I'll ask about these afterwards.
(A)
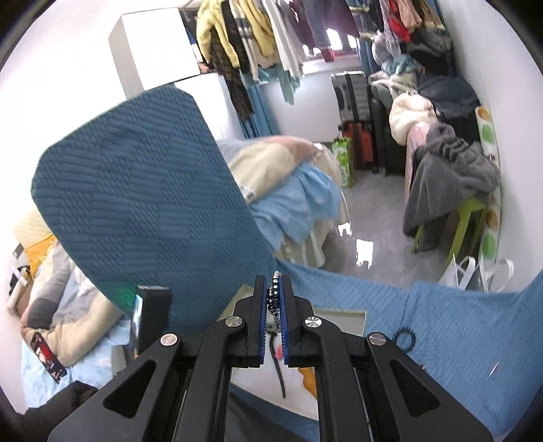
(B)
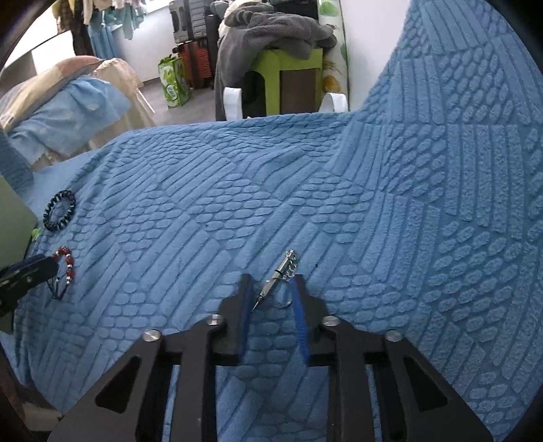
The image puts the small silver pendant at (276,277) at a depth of 12.9 cm.
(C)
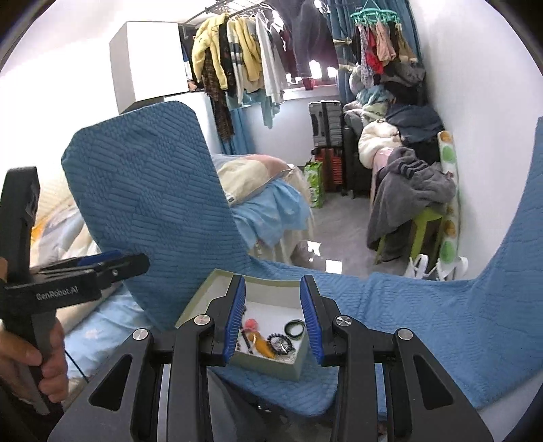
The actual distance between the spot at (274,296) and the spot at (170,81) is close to 237.8 cm.
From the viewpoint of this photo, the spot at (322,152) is 164.6 cm away.
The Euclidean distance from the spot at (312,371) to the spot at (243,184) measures 54.7 cm.
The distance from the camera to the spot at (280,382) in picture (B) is 9.3 cm.
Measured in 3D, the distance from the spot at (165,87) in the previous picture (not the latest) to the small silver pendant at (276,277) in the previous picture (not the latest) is 143.1 cm.
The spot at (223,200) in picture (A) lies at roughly 40.6 cm from the camera.
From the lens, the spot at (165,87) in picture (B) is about 99.5 cm away.
